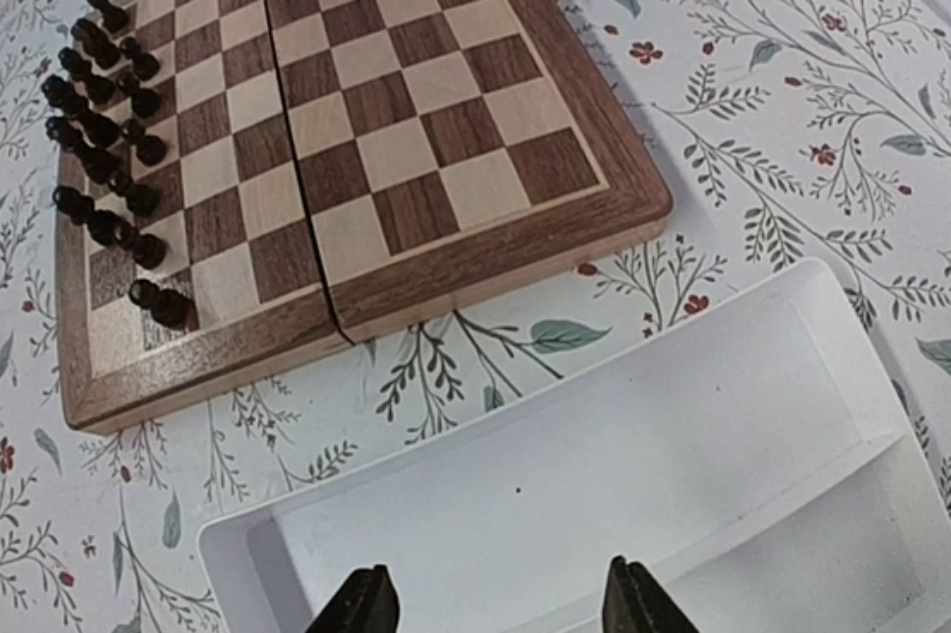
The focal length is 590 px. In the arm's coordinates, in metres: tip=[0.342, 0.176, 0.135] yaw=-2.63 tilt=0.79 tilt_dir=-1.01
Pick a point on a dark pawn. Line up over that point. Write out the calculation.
Dark pawn: pixel (167, 306)
Going straight down, the gripper lands at: (514, 539)
Gap right in the image ~ -0.139 m
Gap up in the image ~ 0.089 m
Image right, in the arm's axes = (cos(yaw), sin(yaw)) = (cos(-2.63), sin(-2.63)) = (-0.872, -0.490)
Image up, in the arm's axes = (-sin(yaw), cos(yaw)) = (0.490, -0.872)
Move = gap right * image right + gap up * image up = -0.139 * (-0.872, -0.490) + 0.089 * (0.490, -0.872) = (0.165, -0.009) m
Goal = tip + move = (0.342, 0.176) + (0.165, -0.009) = (0.507, 0.167) m
Distance to move = sqrt(0.165**2 + (-0.009)**2) = 0.165 m
Lined up already (within 0.02 m)? 0.165 >= 0.02, so no
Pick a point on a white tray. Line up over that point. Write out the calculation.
White tray: pixel (738, 455)
Going straight down, the gripper lands at: (514, 539)
Gap right in the image ~ 0.091 m
Gap up in the image ~ 0.028 m
Image right, in the arm's axes = (cos(yaw), sin(yaw)) = (cos(-2.63), sin(-2.63)) = (-0.872, -0.490)
Image up, in the arm's axes = (-sin(yaw), cos(yaw)) = (0.490, -0.872)
Move = gap right * image right + gap up * image up = 0.091 * (-0.872, -0.490) + 0.028 * (0.490, -0.872) = (-0.066, -0.069) m
Goal = tip + move = (0.342, 0.176) + (-0.066, -0.069) = (0.276, 0.107) m
Distance to move = sqrt((-0.066)**2 + (-0.069)**2) = 0.095 m
Lined up already (within 0.02 m)? 0.095 >= 0.02, so no
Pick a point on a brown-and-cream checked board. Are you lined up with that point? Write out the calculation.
Brown-and-cream checked board: pixel (395, 134)
Going straight down, the gripper lands at: (514, 539)
Gap right in the image ~ -0.045 m
Gap up in the image ~ 0.167 m
Image right, in the arm's axes = (cos(yaw), sin(yaw)) = (cos(-2.63), sin(-2.63)) = (-0.872, -0.490)
Image up, in the arm's axes = (-sin(yaw), cos(yaw)) = (0.490, -0.872)
Move = gap right * image right + gap up * image up = -0.045 * (-0.872, -0.490) + 0.167 * (0.490, -0.872) = (0.121, -0.124) m
Goal = tip + move = (0.342, 0.176) + (0.121, -0.124) = (0.463, 0.052) m
Distance to move = sqrt(0.121**2 + (-0.124)**2) = 0.173 m
Lined up (within 0.02 m)? 0.173 >= 0.02, so no
